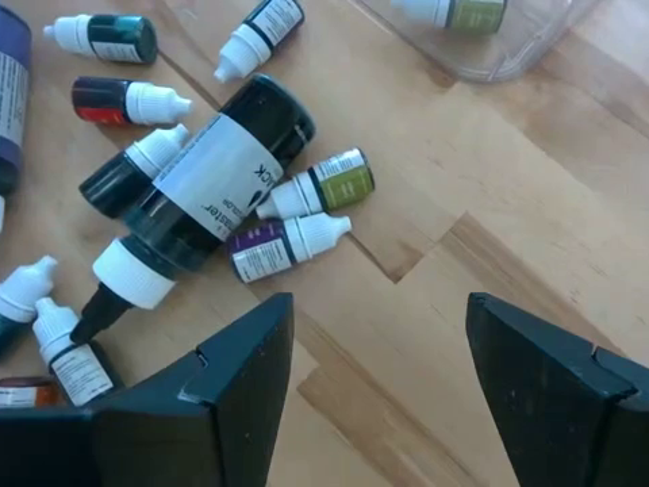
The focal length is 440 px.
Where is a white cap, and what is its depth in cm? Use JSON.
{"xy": [138, 284], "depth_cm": 15.5}
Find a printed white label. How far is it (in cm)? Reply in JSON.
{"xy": [273, 26], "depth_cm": 19.0}
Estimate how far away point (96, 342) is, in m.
0.17
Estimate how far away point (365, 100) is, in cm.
19.9
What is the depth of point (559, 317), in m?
0.18
